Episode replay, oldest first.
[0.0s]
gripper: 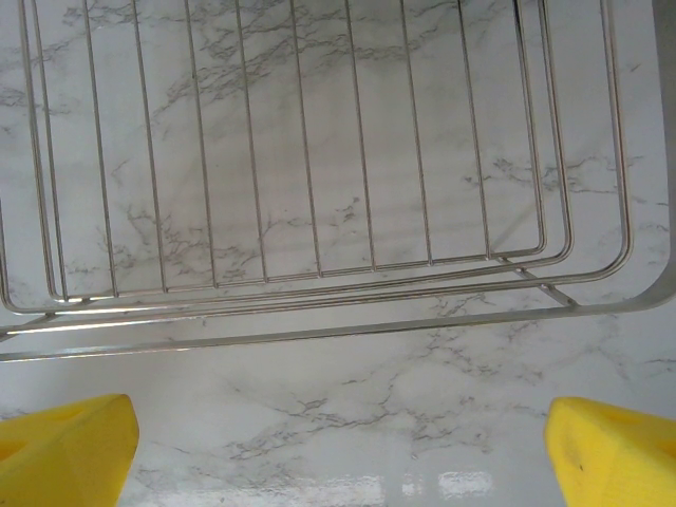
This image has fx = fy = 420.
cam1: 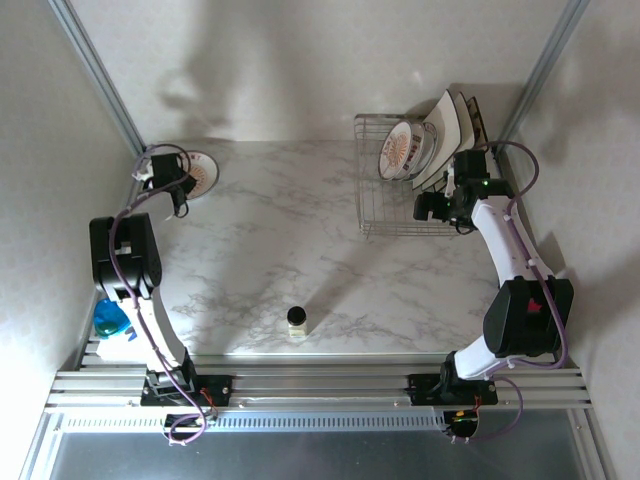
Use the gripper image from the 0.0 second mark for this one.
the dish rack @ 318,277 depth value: 25.1 cm
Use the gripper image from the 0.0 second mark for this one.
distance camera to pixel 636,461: 6.6 cm
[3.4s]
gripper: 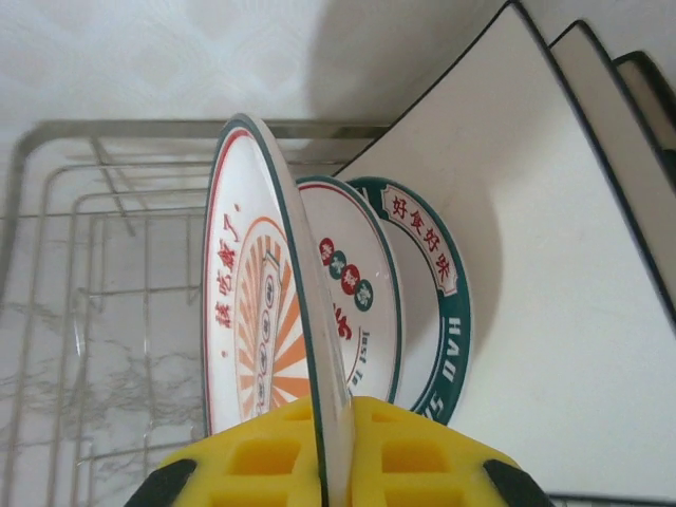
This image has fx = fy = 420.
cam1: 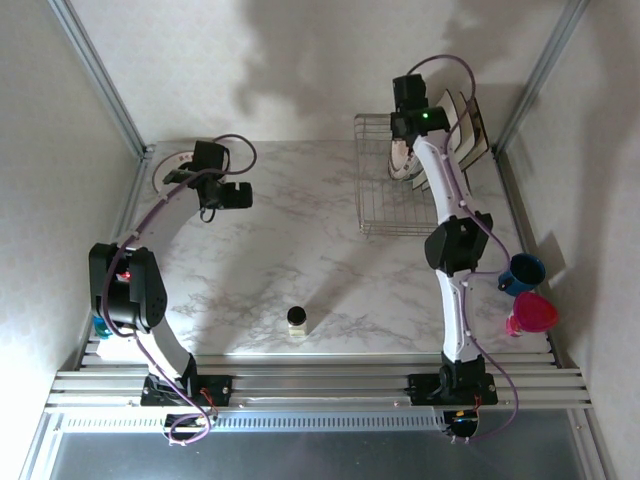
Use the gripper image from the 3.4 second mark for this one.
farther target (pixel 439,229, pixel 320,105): pixel 320,105
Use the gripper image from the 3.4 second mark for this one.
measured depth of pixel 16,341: 29.9 cm
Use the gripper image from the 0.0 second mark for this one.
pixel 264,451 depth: 25.7 cm
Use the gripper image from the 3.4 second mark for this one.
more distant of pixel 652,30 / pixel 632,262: pixel 652,30
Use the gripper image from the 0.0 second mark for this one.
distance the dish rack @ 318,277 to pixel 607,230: 16.8 cm
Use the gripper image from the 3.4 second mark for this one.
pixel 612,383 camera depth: 15.9 cm
